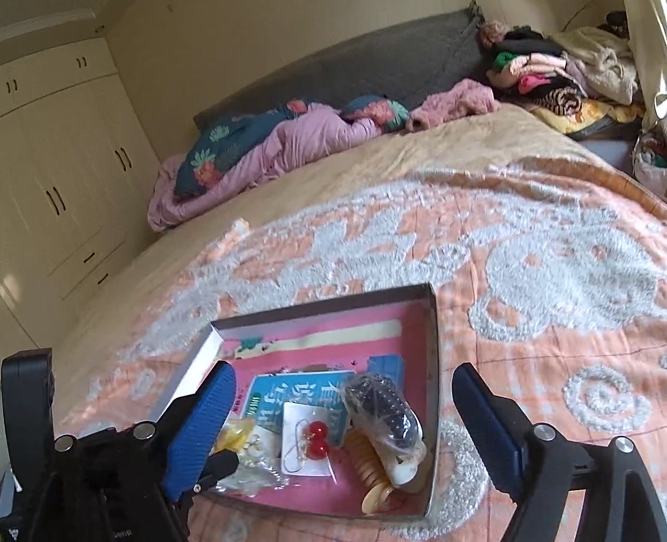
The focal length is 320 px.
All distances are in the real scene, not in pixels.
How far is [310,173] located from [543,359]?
112.8 centimetres

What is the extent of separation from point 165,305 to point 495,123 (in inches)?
45.38

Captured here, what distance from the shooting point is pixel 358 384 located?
0.212 m

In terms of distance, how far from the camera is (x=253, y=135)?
1.444m

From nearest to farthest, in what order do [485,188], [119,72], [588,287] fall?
[588,287], [485,188], [119,72]

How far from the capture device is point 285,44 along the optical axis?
1.796m

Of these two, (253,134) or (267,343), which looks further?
(253,134)

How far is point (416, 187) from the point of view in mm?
646

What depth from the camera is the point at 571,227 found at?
0.330 m

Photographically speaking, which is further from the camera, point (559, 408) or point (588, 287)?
point (588, 287)

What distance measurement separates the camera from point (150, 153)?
98.91 inches

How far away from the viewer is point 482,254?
1.200 ft

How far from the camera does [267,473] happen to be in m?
0.203

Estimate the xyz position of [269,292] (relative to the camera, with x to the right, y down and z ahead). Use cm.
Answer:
(-10.3, 3.3, 49.7)

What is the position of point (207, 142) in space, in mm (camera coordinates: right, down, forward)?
(-645, -660, 1432)

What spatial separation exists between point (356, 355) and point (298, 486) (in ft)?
0.476

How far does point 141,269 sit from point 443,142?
1253mm

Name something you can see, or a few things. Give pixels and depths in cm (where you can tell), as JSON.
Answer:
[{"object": "shallow pink-lined box", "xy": [431, 358]}, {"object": "tan spiral bracelet", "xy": [372, 470]}, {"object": "white card", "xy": [294, 422], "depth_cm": 24.0}]
